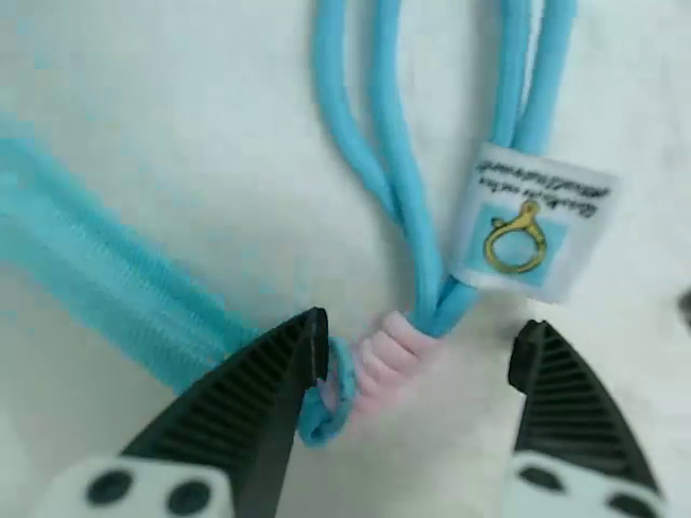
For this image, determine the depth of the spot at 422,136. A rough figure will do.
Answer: about 0.15 m
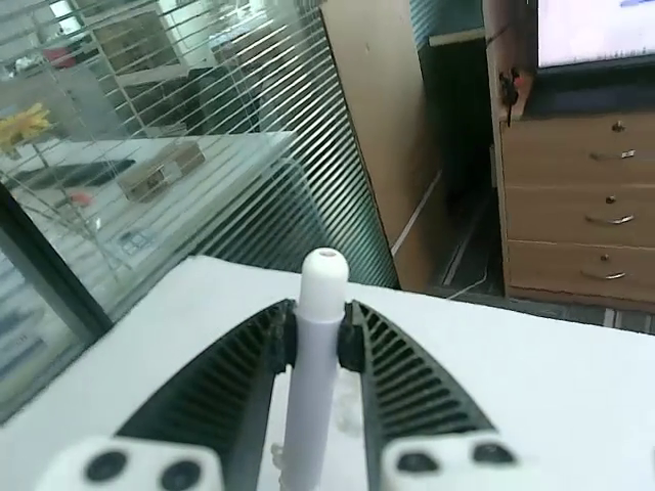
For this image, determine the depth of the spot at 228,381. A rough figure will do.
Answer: about 0.10 m
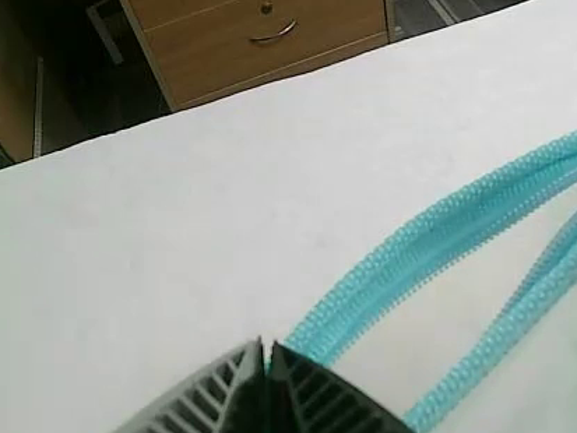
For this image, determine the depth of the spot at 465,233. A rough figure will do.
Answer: about 0.16 m
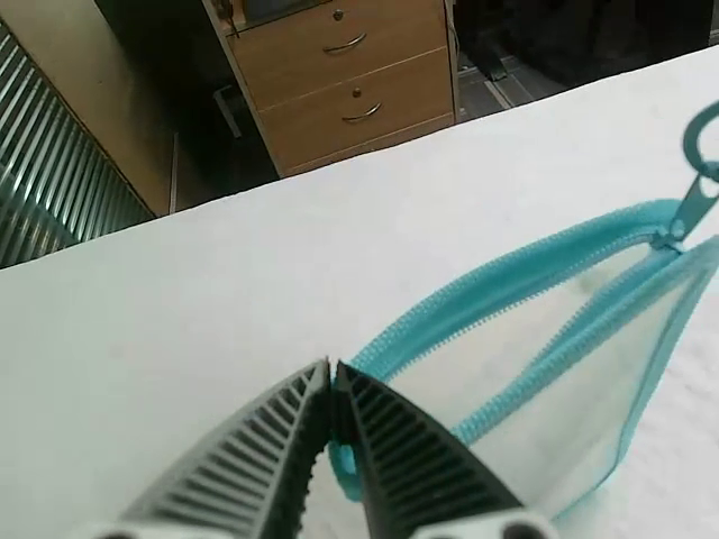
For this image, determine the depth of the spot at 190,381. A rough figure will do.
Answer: about 0.48 m
